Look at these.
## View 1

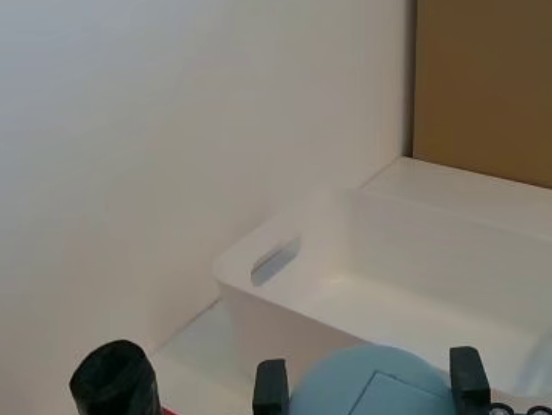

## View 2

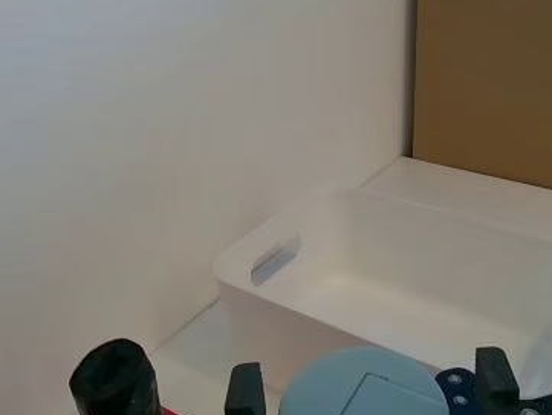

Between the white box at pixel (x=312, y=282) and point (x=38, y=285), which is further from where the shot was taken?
white box at pixel (x=312, y=282)
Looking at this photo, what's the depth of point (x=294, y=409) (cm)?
18.1
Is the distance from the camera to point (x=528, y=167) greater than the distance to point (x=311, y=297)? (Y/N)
Y
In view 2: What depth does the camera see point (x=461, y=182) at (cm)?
88.6
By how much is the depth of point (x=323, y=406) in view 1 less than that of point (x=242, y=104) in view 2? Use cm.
46.6
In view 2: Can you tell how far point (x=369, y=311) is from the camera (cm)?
63.3
